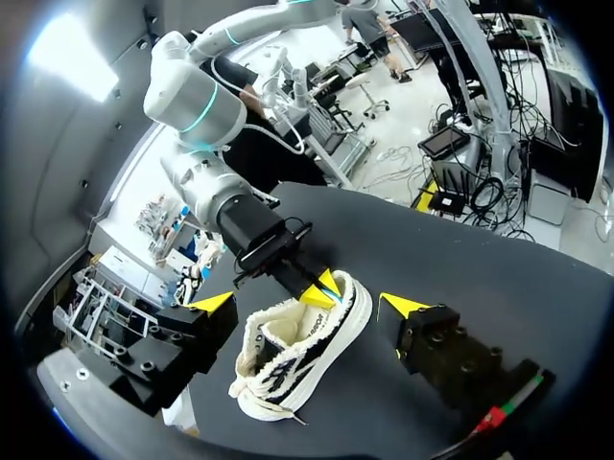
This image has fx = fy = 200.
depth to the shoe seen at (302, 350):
6.6 inches
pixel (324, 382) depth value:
8.0 inches
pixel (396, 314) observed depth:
3.2 inches
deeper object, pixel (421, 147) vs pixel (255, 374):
Pixel (421, 147)
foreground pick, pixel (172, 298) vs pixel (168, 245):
Pixel (172, 298)
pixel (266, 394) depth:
6.8 inches
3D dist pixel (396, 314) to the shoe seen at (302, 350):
4.9 inches
